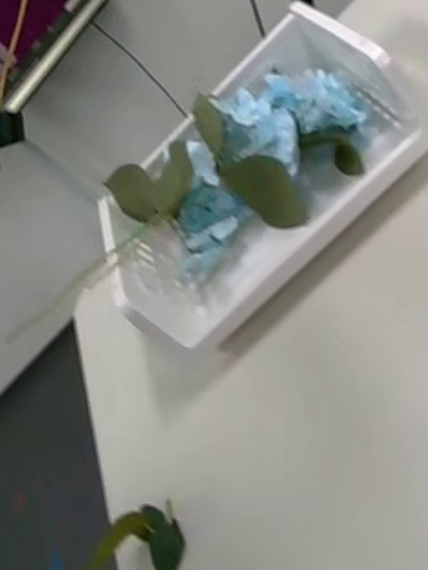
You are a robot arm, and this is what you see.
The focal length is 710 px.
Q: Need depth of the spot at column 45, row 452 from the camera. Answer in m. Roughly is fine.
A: 2.44 m
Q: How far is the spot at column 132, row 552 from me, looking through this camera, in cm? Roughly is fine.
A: 70 cm
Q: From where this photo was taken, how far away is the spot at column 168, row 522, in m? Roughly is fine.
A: 0.68 m
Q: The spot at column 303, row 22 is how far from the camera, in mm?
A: 809 mm
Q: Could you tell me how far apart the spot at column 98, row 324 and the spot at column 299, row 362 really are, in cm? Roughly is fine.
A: 41 cm
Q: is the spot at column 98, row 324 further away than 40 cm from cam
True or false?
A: True
